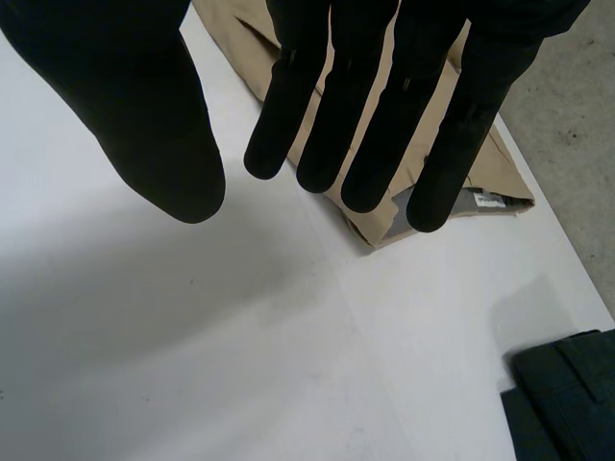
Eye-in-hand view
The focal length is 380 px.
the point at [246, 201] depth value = 10.0 inches.
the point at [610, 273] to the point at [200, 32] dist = 24.7 inches.
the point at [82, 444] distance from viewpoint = 5.4 inches.
